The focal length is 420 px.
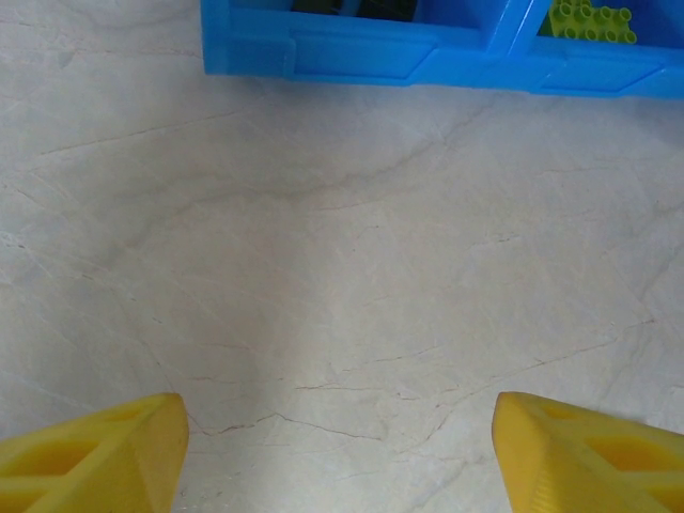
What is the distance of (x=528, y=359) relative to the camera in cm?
25.8

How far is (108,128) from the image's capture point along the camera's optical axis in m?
0.22

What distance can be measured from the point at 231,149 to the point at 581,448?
211mm

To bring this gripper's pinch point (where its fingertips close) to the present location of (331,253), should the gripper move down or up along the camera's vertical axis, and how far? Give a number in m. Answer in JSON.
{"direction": "up", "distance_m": 0.037}

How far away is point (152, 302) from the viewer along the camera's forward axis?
208 millimetres

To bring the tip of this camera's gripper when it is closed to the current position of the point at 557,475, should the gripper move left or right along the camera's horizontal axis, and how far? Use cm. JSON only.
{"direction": "right", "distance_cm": 3.5}

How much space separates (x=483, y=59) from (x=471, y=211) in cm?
8.8

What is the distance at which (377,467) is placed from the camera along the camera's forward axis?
224 mm

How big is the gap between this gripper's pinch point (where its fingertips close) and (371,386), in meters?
0.14

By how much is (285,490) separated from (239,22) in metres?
0.22

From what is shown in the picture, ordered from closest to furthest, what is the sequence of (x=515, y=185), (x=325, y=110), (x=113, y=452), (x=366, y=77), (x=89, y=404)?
(x=113, y=452)
(x=89, y=404)
(x=366, y=77)
(x=325, y=110)
(x=515, y=185)

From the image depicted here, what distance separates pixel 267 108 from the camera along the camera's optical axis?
0.785 feet

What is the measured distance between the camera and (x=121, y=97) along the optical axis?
0.22 meters

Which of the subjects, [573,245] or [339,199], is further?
[573,245]

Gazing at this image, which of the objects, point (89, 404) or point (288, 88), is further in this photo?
point (288, 88)

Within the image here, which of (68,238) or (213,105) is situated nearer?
(68,238)

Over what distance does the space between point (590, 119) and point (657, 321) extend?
15.0cm

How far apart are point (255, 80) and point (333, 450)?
0.686 feet

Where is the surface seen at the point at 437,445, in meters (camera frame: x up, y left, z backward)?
(-0.105, -0.057, -0.234)

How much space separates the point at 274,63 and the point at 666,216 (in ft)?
0.98

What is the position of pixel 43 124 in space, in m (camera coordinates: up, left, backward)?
(0.067, 0.147, -0.208)

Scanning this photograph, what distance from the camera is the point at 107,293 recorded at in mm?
204

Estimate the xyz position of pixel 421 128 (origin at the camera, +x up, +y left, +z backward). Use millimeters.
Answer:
(81, -54, -263)

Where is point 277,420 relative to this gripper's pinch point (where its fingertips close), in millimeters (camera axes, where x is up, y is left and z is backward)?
(-48, 31, -122)

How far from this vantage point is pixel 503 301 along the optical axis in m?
0.26

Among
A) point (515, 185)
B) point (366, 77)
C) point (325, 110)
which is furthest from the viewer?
point (515, 185)

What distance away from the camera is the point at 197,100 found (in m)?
0.23
